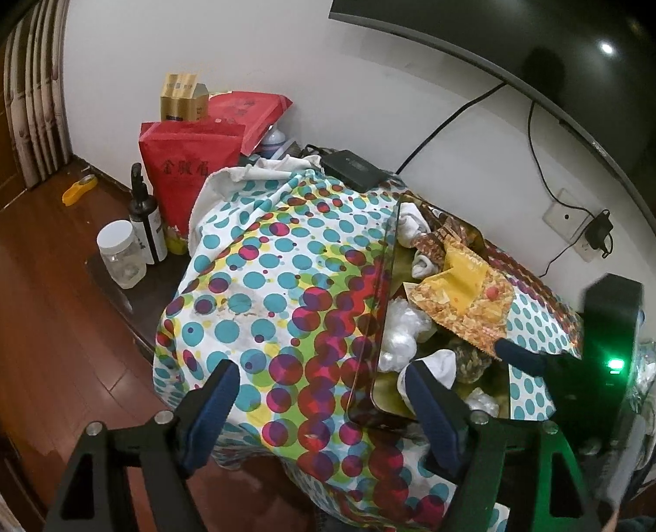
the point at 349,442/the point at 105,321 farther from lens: The point at 105,321
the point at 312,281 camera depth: 30.7 cm
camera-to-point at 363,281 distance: 32.8 cm
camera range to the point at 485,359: 22.4 cm
